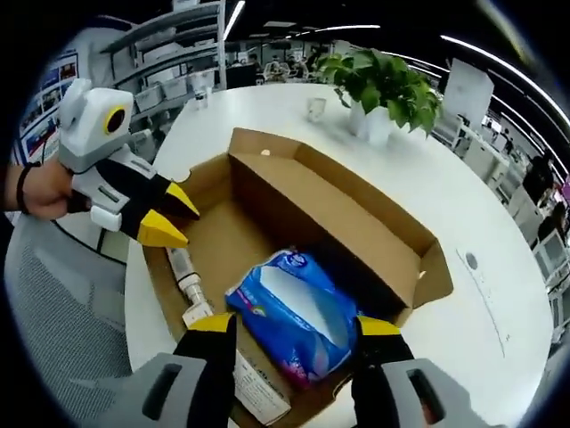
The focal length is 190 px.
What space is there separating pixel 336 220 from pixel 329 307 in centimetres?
8.8

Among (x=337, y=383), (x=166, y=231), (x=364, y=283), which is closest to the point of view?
(x=337, y=383)

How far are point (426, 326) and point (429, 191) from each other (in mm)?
335

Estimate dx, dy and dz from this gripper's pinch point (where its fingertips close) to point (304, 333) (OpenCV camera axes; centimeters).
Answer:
(-0.3, 2.8, 0.7)

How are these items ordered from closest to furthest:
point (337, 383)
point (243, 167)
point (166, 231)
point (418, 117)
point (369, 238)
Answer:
point (337, 383), point (166, 231), point (369, 238), point (243, 167), point (418, 117)

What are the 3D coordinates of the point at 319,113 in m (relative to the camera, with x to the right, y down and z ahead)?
(0.087, -0.390, 0.545)

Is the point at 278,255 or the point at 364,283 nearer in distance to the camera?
the point at 364,283

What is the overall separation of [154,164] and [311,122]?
50.8 cm

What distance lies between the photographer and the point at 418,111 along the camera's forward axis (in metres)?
0.337

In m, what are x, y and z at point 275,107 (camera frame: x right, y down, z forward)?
(-0.076, -0.517, 0.676)

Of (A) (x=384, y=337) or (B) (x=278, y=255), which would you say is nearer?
(A) (x=384, y=337)

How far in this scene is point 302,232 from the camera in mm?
194

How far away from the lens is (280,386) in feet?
0.470

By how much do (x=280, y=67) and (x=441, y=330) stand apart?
561.7 centimetres

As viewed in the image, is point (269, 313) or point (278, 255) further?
point (278, 255)

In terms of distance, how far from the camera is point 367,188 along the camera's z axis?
27.5cm

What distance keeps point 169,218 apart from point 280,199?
16.9 cm

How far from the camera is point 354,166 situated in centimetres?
39.8

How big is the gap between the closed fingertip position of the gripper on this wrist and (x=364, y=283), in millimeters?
54

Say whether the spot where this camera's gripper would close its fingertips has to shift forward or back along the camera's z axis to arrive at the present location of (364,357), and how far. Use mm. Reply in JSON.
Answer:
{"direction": "back", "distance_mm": 65}

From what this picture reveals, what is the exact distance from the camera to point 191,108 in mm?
757

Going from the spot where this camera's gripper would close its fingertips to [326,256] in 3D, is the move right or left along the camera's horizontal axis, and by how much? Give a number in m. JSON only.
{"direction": "right", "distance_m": 0.020}

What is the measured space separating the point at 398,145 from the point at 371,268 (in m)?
0.573

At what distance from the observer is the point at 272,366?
157mm

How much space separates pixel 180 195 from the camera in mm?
168

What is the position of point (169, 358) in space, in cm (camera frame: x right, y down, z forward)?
(-5.0, 5.3, 5.0)

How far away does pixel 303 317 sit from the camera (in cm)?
14.0
